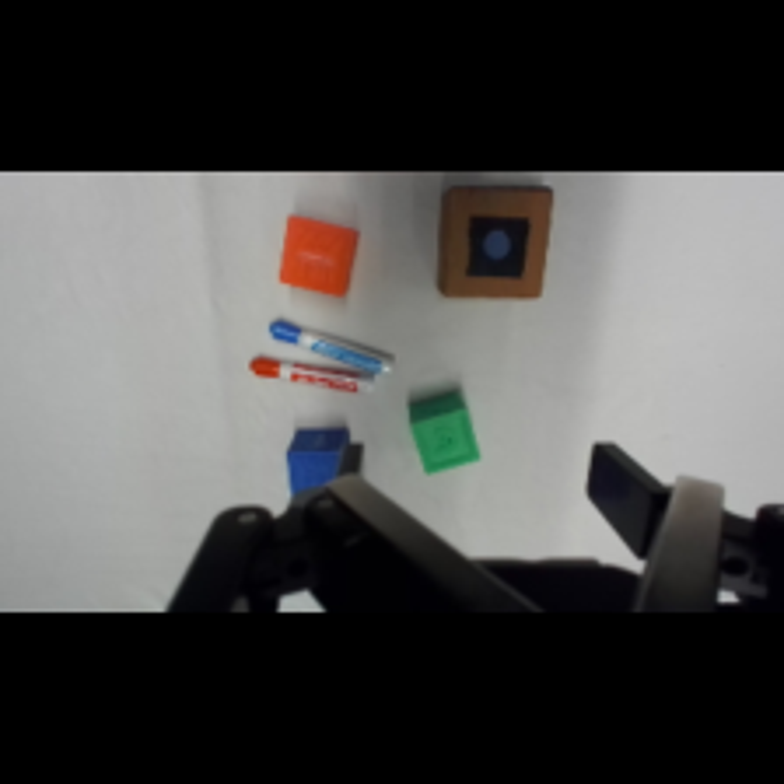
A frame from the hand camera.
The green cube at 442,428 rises 47 millimeters from the work surface.
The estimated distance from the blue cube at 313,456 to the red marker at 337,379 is 81 millimeters.
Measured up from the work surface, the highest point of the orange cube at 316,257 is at 50 millimeters.
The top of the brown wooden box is 38 millimeters above the work surface.
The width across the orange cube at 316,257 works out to 55 millimeters.
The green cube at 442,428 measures 51 millimeters across.
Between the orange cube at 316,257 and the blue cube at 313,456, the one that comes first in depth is the orange cube.
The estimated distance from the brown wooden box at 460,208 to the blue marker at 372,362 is 161 millimeters.
